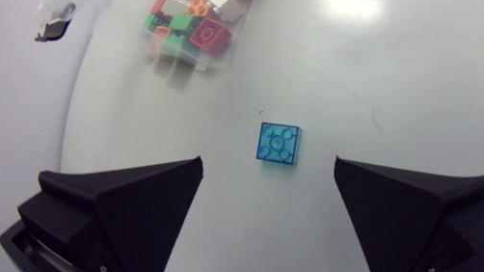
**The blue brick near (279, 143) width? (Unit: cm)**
3.3

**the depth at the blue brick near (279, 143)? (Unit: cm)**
17.6

